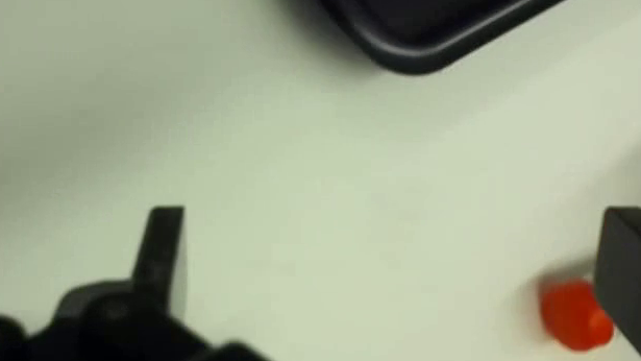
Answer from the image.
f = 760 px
Depth of the red-capped bottle @ (572, 314) from the viewer in m?
From the viewpoint of this photo, the red-capped bottle @ (572, 314) is 0.381 meters away.

Is the surface at (630, 310) nearer the camera than the surface at (345, 72), or is it the reverse?
In the depth comparison of the surface at (630, 310) and the surface at (345, 72), the closer one is the surface at (630, 310).

From where this photo was taken, how far away is the surface at (123, 65) in m?
The camera depth at the surface at (123, 65) is 0.312 meters.

Estimate depth: the surface at (624, 40). (in m)
Measured from the camera, the surface at (624, 40) is 0.427 meters away.

Looking at this photo, what's the depth of the surface at (478, 237) in m?
In camera coordinates, the surface at (478, 237) has a depth of 0.384 meters.

What's the spatial distance between the surface at (123, 65) and the surface at (624, 40) in m?
In the real scene, the surface at (123, 65) and the surface at (624, 40) are separated by 0.272 meters, point to point.

